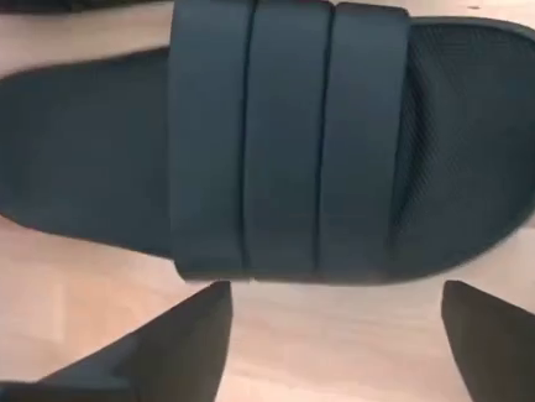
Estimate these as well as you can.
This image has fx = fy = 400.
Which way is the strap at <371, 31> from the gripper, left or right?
right
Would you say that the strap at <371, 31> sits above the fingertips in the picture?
yes
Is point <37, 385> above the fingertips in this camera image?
no
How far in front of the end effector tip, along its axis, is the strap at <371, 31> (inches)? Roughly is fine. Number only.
2
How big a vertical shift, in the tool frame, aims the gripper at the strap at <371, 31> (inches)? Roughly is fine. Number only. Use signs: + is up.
+3
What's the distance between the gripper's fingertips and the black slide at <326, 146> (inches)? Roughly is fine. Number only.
2
